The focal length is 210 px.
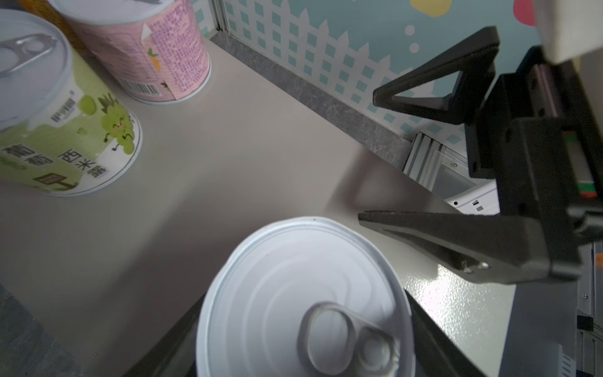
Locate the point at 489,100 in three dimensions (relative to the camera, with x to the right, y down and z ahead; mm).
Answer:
(131, -54, 150)

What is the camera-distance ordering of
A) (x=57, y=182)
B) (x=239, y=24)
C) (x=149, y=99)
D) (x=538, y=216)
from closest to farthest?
(x=538, y=216) < (x=57, y=182) < (x=149, y=99) < (x=239, y=24)

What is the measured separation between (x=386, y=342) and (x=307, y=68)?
73.1cm

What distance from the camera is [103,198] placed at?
5.53 inches

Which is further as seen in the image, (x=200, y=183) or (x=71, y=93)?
(x=200, y=183)

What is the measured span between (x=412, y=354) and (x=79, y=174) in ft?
0.614

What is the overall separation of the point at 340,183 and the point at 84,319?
174mm

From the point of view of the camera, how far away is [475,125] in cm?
15.8

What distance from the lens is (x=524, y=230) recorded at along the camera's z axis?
8.5cm

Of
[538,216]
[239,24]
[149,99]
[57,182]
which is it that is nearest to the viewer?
[538,216]

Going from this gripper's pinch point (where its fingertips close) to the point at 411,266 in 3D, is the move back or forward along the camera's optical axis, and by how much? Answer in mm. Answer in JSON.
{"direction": "forward", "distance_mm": 57}

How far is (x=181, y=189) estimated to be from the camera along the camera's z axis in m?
0.149

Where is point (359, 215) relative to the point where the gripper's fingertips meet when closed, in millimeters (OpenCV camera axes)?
(36, -31, 41)

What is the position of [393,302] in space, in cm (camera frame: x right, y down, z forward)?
(3.2, 4.0, 7.5)

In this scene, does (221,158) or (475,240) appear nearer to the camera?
(475,240)

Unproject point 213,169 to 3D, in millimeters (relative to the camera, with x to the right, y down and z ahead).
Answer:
(-69, -9, 157)

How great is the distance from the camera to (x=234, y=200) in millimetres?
151

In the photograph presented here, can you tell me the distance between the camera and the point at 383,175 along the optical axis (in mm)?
174

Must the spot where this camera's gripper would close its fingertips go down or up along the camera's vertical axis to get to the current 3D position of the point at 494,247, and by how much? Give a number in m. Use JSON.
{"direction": "up", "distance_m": 0.025}

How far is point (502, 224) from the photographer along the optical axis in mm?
90

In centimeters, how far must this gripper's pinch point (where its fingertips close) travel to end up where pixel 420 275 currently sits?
10.0

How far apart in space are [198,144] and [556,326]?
82.0 centimetres

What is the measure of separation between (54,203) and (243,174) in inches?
4.68

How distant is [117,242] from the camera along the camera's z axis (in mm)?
132

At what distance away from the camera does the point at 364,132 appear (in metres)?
0.636

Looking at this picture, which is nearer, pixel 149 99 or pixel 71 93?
pixel 71 93
